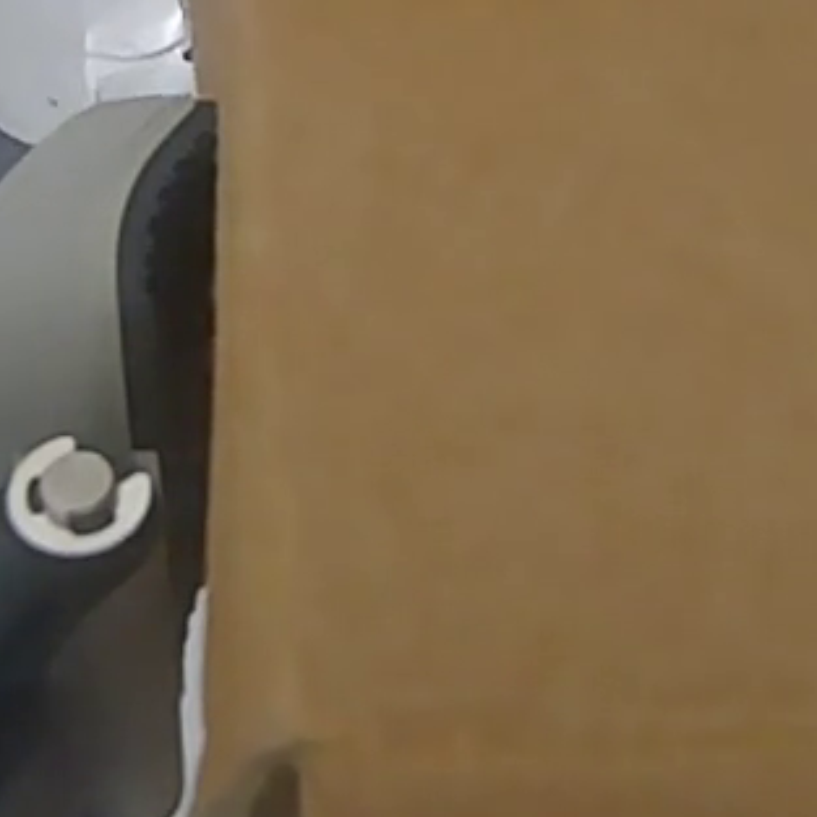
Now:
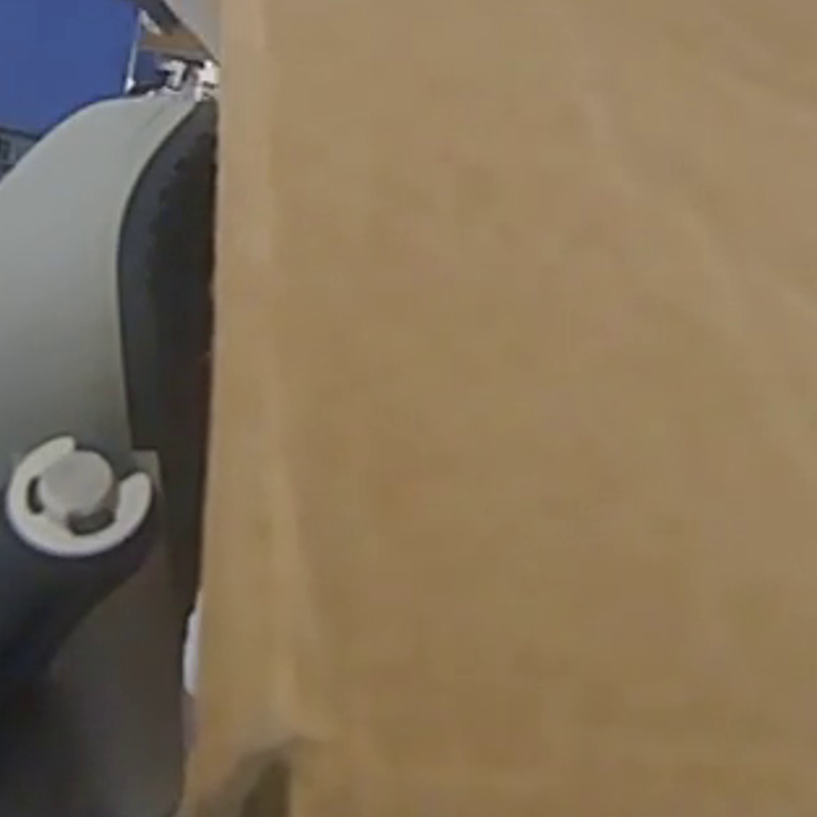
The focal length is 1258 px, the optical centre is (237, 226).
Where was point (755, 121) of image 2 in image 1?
moved
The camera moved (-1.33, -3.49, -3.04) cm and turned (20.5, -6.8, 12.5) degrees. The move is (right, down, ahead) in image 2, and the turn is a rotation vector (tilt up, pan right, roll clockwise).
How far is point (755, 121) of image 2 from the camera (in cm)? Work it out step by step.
Match in image 1: it moved, so can't triangulate
Depth by eye ≈ 9.0 cm
